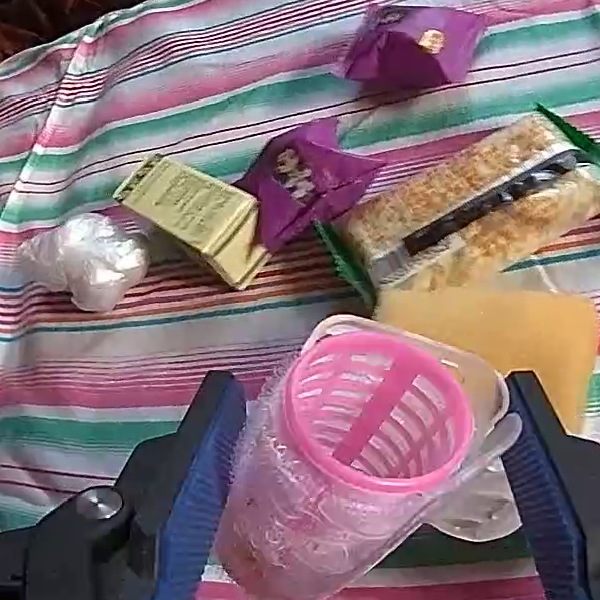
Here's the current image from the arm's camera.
- If this image were projected onto a thin translucent screen, which side of the snack bar would the pink strainer insert seem to be on, right or left, to someone standing behind the screen?
= right
- Left or right: which direction should I push the snack bar to widen its gap from the photo's centre line?
= right
- Which way, left or right in the camera view, would the yellow sponge need to slide to close the horizontal gap with the pink strainer insert?
= left
- If a robot told to pick up whichever of the yellow sponge or the plastic wad is on the right grabbed the wrong one, which did it grab?
= the plastic wad
- If the yellow sponge is ranked as more distant from the camera than the plastic wad, is that ranking wrong or correct?
= wrong
